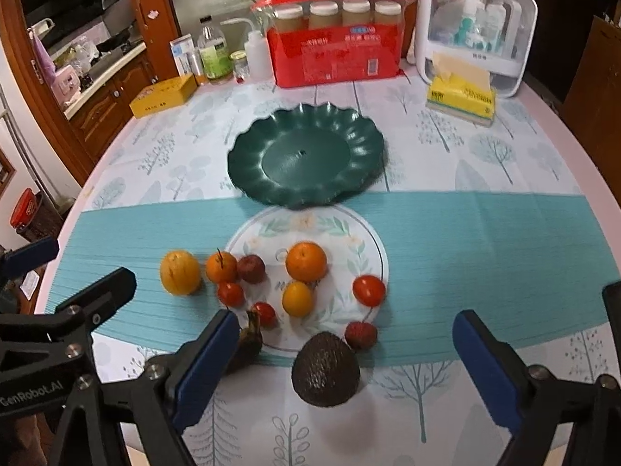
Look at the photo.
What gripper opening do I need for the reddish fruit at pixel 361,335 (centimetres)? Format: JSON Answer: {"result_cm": 3}
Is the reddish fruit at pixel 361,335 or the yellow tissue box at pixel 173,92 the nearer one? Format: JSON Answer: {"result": "reddish fruit"}
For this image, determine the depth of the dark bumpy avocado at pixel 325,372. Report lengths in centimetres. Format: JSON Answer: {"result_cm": 21}
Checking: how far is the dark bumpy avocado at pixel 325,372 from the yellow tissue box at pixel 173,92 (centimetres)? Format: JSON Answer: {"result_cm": 71}
